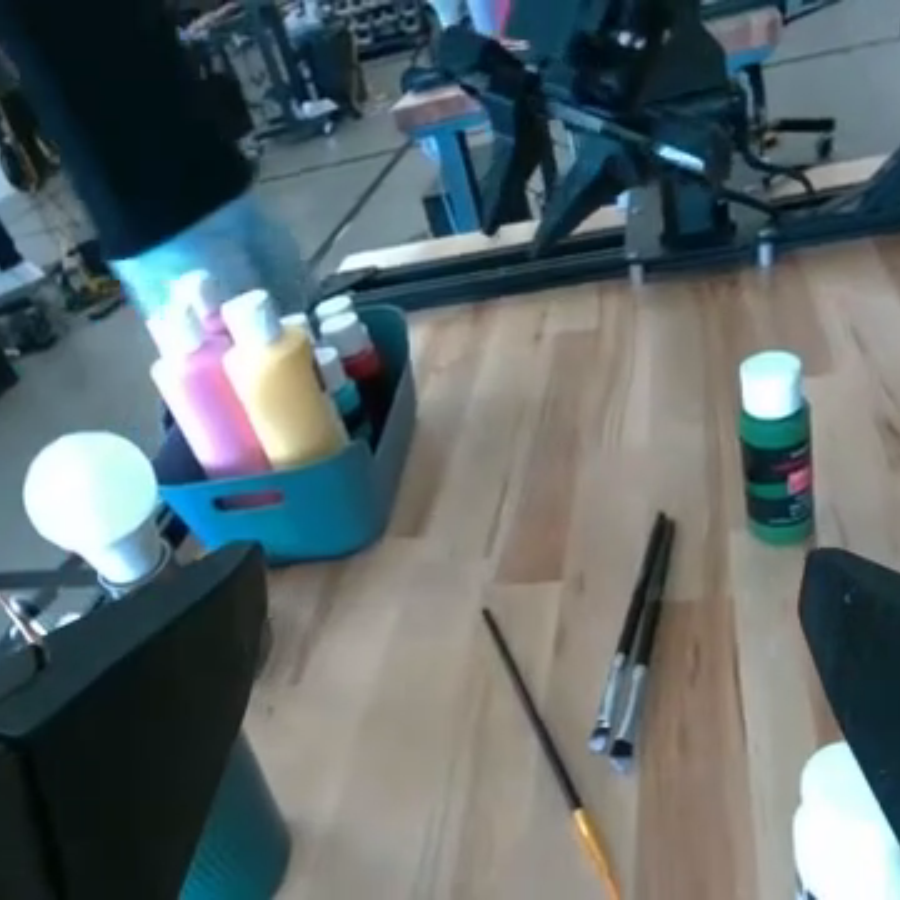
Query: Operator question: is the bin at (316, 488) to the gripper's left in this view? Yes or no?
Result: yes
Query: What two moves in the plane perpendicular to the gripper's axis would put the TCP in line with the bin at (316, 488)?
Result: 97 millimetres to the left, 121 millimetres down
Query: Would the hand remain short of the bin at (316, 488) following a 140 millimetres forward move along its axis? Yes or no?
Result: yes
